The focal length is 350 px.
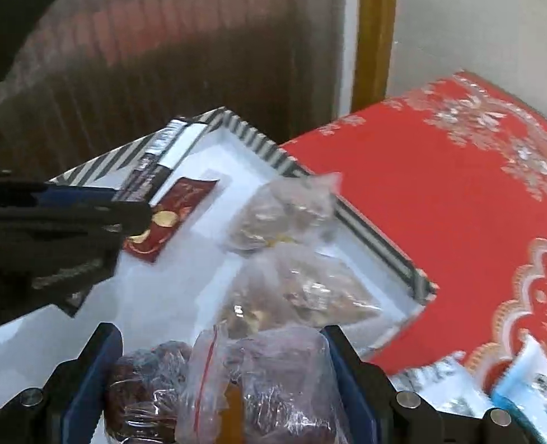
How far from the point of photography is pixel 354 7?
0.515 m

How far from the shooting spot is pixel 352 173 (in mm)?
287

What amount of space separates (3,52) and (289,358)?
113mm

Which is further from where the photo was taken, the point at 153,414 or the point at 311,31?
the point at 311,31

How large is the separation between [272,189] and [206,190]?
7.1cm

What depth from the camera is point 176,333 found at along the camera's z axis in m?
0.184

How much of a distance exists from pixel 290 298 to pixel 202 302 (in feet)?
0.203

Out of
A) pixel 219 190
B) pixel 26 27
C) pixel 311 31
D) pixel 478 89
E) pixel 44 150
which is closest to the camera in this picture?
pixel 26 27

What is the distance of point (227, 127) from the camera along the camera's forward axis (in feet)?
0.957

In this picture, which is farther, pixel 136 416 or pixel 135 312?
pixel 135 312

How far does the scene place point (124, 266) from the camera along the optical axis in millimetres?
213

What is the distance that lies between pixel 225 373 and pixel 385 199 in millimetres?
215

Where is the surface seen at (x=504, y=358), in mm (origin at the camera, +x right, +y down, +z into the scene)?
(154, 82, 174)

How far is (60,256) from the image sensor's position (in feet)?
0.255

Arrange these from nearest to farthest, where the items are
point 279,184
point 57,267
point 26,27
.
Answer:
point 26,27, point 57,267, point 279,184

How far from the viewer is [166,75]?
398 mm

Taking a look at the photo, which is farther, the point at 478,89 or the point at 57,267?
the point at 478,89

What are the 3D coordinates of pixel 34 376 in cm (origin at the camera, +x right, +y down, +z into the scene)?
(-14.1, 9.3, 15.5)

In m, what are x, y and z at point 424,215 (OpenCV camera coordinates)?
(0.121, -0.007, 0.256)

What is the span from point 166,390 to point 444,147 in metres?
0.341

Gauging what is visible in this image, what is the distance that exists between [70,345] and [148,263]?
0.247ft

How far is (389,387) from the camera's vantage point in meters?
0.080

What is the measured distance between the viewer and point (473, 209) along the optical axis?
0.864 feet
